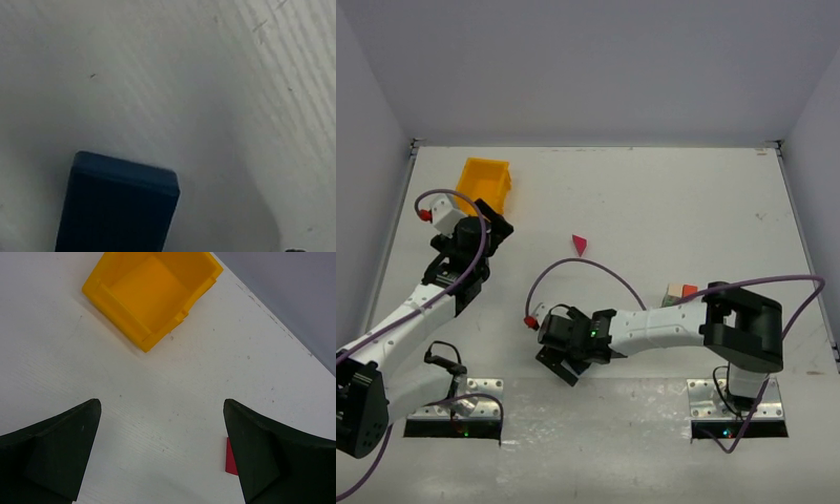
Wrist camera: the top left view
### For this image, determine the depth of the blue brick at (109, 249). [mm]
Roughly 132 millimetres.

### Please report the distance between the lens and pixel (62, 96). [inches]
Pixel (62, 96) sits about 5.1 inches away.

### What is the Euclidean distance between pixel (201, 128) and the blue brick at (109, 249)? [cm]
Roughly 4.2 centimetres.

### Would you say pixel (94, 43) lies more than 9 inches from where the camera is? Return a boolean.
False

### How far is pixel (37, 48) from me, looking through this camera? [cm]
Approximately 12.6 centimetres.

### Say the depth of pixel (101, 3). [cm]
Roughly 12.5 centimetres.

